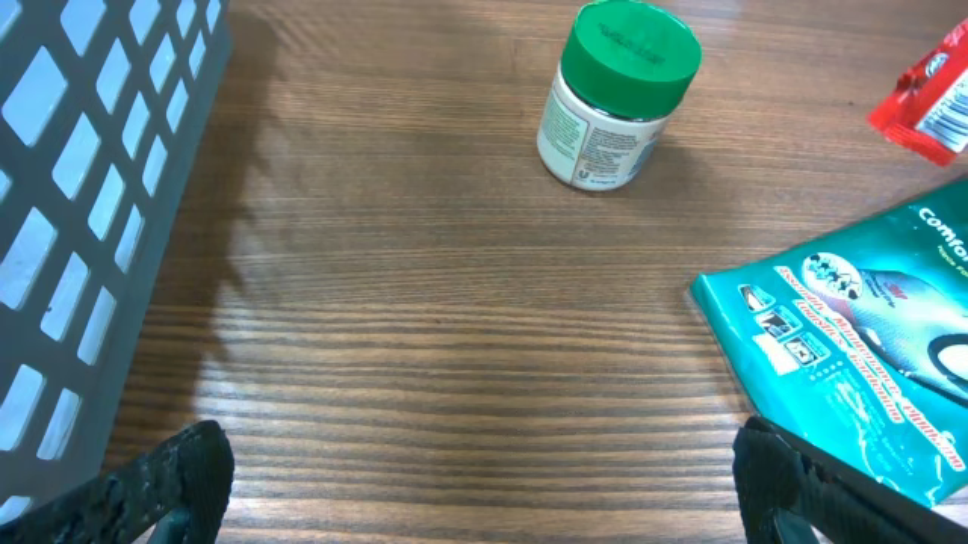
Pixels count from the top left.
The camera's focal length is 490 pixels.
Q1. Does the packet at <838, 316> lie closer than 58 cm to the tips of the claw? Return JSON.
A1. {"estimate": true}

